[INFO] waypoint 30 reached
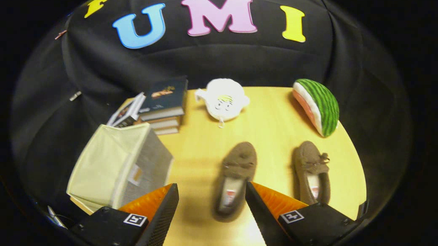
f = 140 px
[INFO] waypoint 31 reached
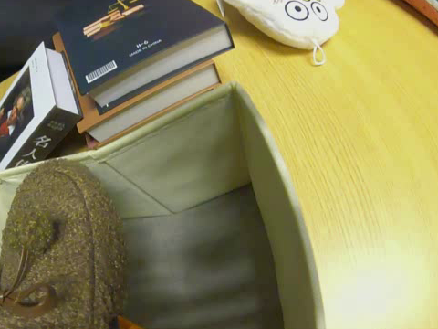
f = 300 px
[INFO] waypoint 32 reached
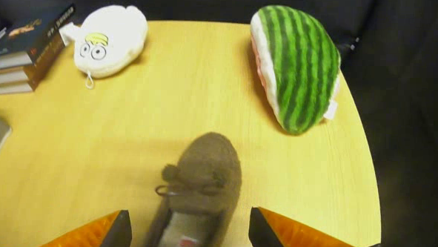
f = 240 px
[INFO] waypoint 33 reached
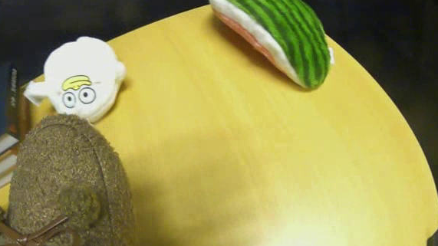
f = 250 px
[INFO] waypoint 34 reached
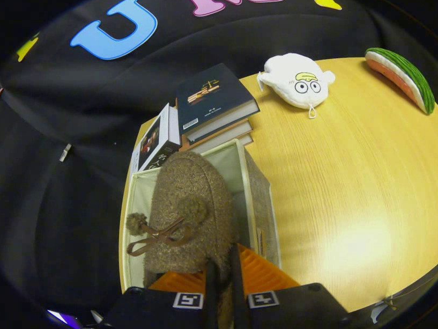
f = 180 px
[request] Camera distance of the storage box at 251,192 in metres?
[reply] 0.171
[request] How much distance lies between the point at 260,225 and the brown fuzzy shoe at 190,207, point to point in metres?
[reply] 0.087
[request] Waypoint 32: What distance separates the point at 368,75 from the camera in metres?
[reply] 0.781
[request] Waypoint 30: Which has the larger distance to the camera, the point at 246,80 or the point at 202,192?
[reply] point at 246,80
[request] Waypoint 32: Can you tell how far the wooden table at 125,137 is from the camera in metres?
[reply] 0.367
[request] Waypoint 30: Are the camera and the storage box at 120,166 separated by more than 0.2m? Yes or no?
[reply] yes
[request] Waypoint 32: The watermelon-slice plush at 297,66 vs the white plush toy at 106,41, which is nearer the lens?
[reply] watermelon-slice plush
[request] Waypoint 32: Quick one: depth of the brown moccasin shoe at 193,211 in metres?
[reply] 0.243
